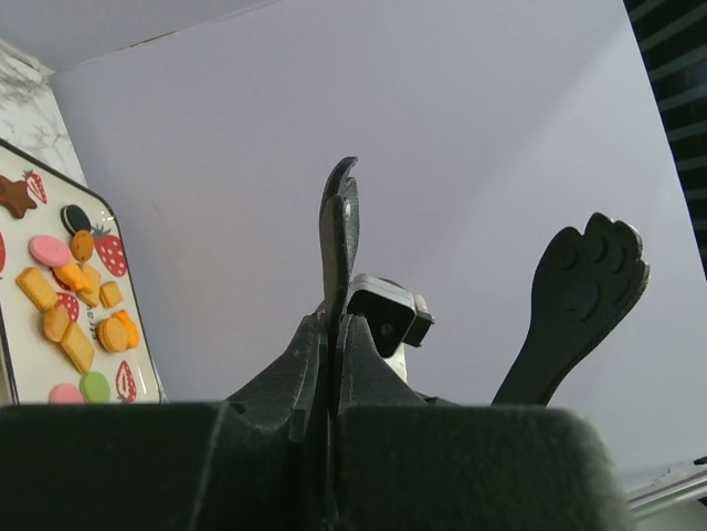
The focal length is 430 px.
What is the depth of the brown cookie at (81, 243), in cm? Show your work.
True size ~ 4.3 cm
Edges: (81, 230), (81, 261)
Apparent size = 261 - 230 = 31 px
Depth = focal length * true size / apparent size = 430 * 4.3 / 31 = 59.6 cm
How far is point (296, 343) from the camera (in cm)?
11.2
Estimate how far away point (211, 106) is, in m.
0.720
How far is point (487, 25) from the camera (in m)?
0.732
